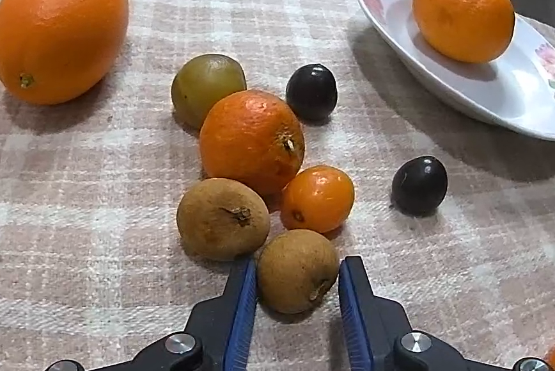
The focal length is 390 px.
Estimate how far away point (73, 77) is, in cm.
14.3
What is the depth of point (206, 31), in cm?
21.8
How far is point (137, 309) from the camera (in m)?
0.11
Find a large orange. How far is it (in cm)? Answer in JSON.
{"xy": [58, 29], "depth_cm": 12.7}
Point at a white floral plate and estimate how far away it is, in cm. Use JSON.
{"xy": [531, 92], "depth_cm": 24.7}
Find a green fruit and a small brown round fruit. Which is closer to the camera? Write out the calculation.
Green fruit: at (208, 77), depth ≈ 15.4 cm
Small brown round fruit: at (222, 220), depth ≈ 11.7 cm
Depths: 11.7 < 15.4
Answer: small brown round fruit
